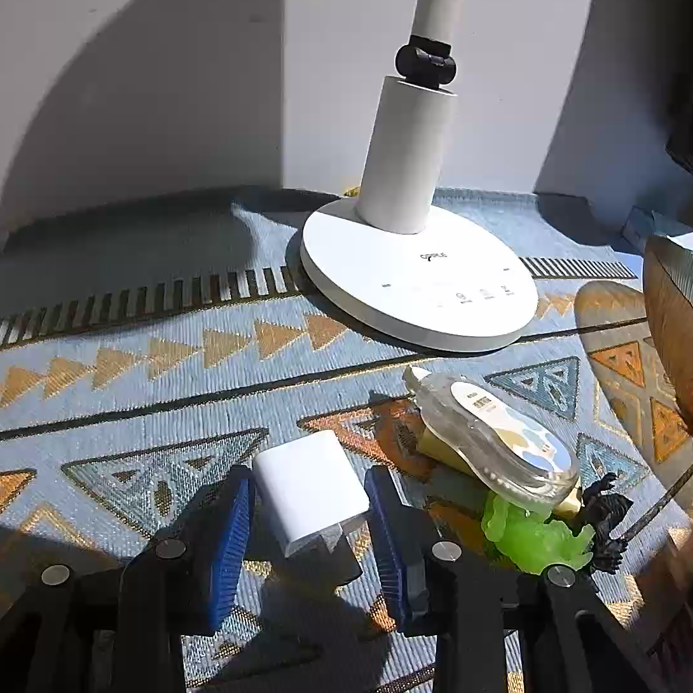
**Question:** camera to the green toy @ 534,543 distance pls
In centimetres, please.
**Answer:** 10.9 centimetres.

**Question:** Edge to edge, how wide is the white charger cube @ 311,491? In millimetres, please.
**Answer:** 27 millimetres.

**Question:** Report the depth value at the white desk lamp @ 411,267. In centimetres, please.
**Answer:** 21.2 centimetres.

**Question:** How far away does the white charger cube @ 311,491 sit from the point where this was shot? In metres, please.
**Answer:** 0.103 metres.

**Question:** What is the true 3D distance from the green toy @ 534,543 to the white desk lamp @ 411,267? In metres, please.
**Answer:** 0.159 metres.

